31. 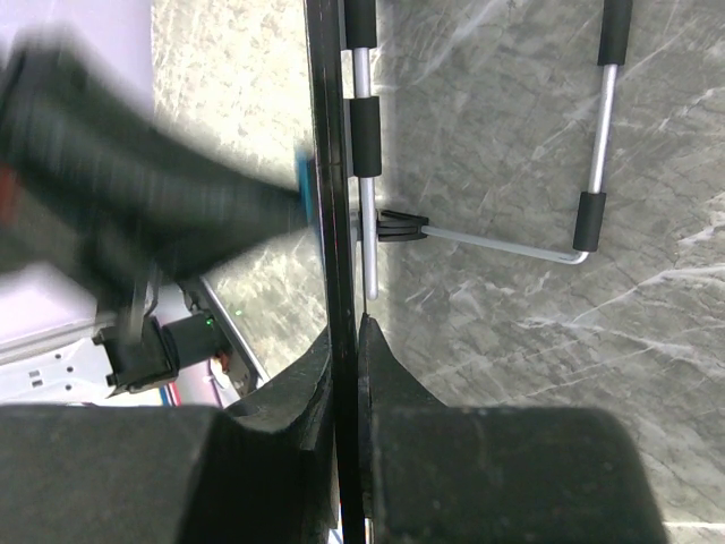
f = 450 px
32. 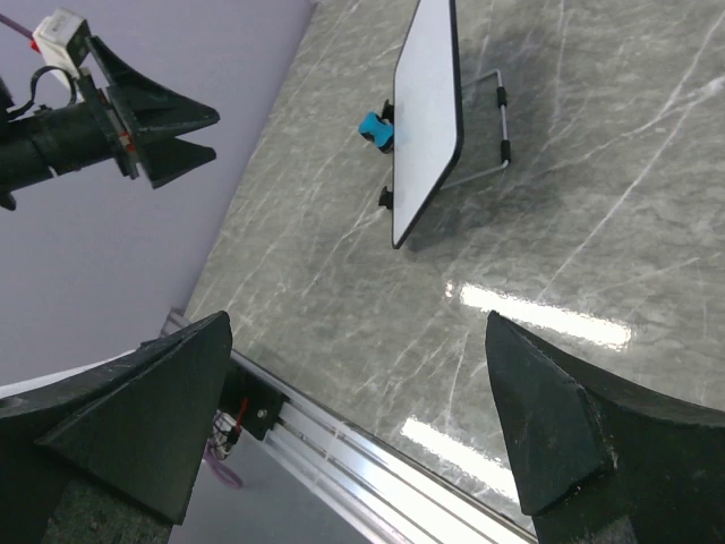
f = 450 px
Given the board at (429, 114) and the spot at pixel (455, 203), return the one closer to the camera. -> board at (429, 114)
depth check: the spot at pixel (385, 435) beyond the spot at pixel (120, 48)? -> nope
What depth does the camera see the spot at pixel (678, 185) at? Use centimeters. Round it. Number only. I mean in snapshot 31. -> 17
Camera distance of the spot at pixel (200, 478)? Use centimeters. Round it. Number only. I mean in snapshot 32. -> 66
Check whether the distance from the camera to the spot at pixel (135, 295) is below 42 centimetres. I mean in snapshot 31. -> yep
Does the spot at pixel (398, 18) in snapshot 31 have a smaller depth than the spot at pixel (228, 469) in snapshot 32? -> yep
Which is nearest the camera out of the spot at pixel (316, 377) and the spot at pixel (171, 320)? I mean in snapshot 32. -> spot at pixel (316, 377)
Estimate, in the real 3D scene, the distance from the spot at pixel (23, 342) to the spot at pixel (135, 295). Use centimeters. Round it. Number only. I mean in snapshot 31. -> 75
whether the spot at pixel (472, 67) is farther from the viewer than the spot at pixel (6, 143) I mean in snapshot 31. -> yep
